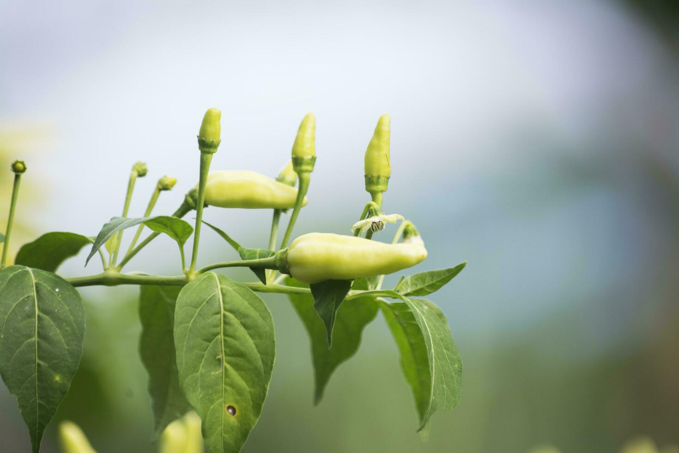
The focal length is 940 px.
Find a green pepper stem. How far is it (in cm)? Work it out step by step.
Pixel: (199, 206)
Opposite edges: (190, 274), (206, 152)
Size in the image = √((206 - 190)² + (274 - 152)²) = 123 px
True size ≈ 3.3 cm
Depth = focal length × true size / size in the image = 940 × 3.3 / 123 = 25.2 cm
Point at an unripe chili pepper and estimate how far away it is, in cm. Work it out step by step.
Pixel: (344, 257)
Opposite edges: (276, 259), (426, 254)
Size in the image = √((426 - 276)² + (259 - 254)²) = 150 px
True size ≈ 3.7 cm
Depth = focal length × true size / size in the image = 940 × 3.7 / 150 = 23.2 cm
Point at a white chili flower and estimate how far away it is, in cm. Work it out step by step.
Pixel: (375, 223)
Opposite edges: (351, 229), (403, 216)
Size in the image = √((403 - 351)² + (229 - 216)²) = 54 px
True size ≈ 1.4 cm
Depth = focal length × true size / size in the image = 940 × 1.4 / 54 = 24.4 cm
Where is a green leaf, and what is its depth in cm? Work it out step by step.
Pixel: (161, 355)
Opposite edges: (154, 286), (157, 439)
Size in the image = √((157 - 154)² + (439 - 286)²) = 153 px
True size ≈ 4.9 cm
Depth = focal length × true size / size in the image = 940 × 4.9 / 153 = 30.1 cm
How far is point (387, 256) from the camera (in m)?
0.235
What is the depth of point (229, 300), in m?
0.240
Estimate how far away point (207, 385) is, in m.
0.229
